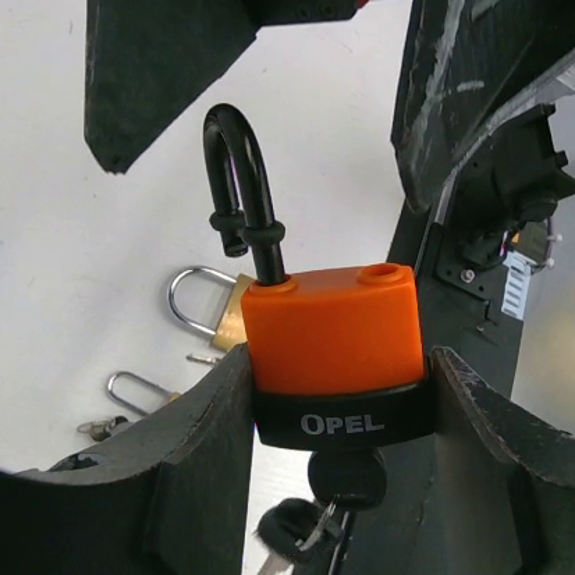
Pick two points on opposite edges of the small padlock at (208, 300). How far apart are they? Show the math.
True span ≈ 5.8 cm
Endpoints: (204, 336), (213, 269)
Span in pixels = √((213 − 204)² + (336 − 269)²) = 68 px
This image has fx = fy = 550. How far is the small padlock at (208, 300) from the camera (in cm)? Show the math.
Depth = focal length × true span ÷ span in pixels = 550 × 5.8 ÷ 68 = 46.9 cm
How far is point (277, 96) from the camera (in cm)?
53.9
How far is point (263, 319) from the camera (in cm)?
13.1
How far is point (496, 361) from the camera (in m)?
0.56
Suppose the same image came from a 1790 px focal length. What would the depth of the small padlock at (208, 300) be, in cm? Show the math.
Depth = focal length × true span ÷ span in pixels = 1790 × 5.8 ÷ 68 = 152.7 cm
